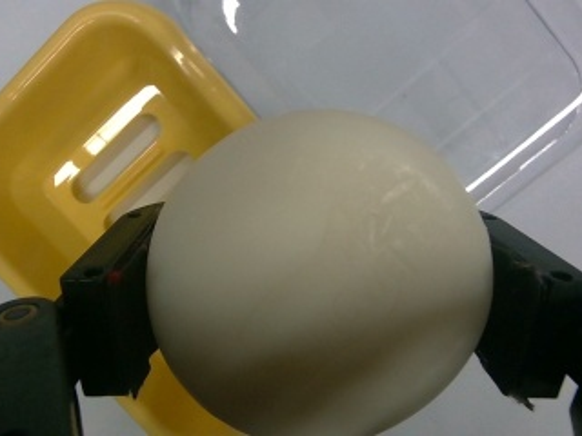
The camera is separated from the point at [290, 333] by 6.9 cm.
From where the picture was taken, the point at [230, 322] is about 6.9 cm away.
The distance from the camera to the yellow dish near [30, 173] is 13.5 cm.
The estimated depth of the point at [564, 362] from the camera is 7.1 cm.
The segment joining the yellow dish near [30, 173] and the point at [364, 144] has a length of 12.5 cm.
